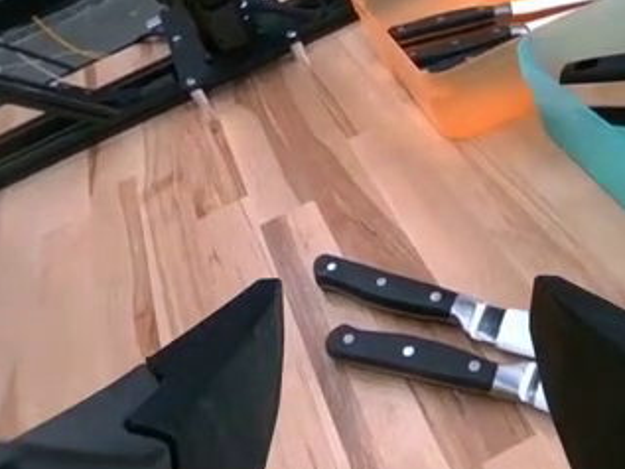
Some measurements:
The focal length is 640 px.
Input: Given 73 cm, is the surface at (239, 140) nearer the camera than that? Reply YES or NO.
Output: YES.
